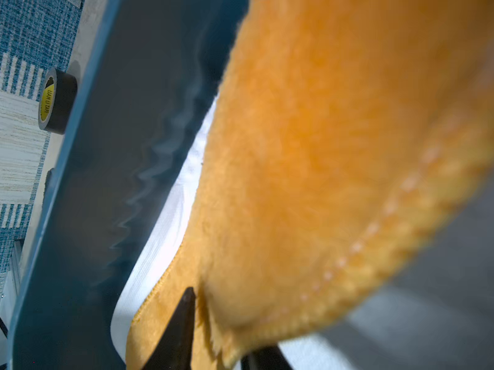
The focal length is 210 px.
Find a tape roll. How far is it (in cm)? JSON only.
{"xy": [58, 85], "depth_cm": 34.7}
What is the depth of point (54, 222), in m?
0.12
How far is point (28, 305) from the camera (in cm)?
13.4
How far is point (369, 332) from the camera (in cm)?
8.9
